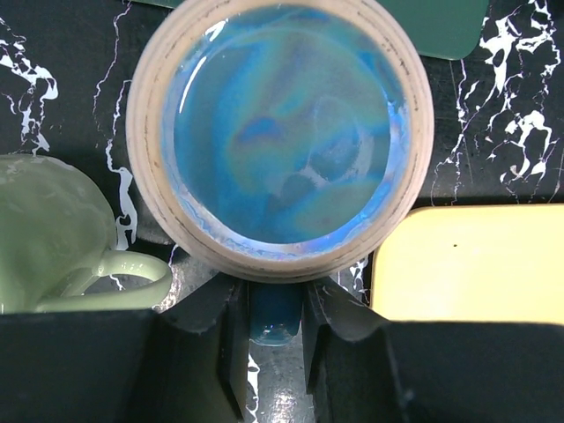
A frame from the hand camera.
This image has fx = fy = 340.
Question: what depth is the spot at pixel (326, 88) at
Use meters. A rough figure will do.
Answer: Approx. 0.09 m.

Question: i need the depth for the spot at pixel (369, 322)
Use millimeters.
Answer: Approx. 73 mm.

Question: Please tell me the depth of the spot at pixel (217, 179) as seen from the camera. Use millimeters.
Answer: Approx. 98 mm.

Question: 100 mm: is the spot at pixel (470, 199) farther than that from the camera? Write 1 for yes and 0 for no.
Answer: 1

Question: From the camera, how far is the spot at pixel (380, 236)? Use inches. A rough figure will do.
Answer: Approx. 4 in.

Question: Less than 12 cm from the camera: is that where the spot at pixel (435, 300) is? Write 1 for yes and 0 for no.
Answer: 0

